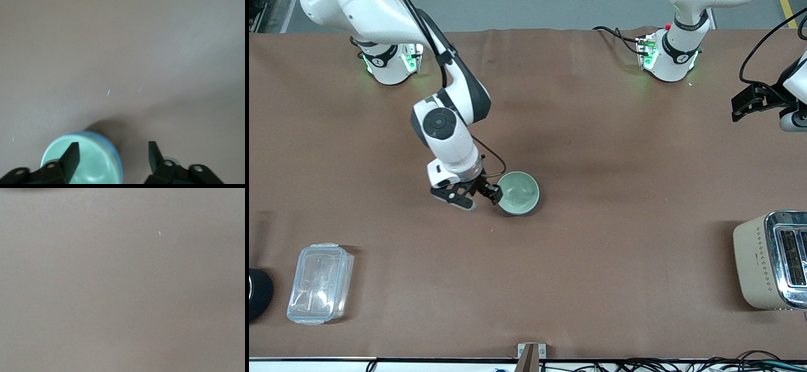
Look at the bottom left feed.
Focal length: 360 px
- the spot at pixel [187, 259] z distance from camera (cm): 59.4
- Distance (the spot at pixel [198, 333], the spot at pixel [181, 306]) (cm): 5.9
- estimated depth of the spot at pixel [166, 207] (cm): 57.8
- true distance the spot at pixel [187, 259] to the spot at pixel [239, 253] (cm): 8.6
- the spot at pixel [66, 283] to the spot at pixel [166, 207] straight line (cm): 21.2
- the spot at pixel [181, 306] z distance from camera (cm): 61.4
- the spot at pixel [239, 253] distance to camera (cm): 58.3
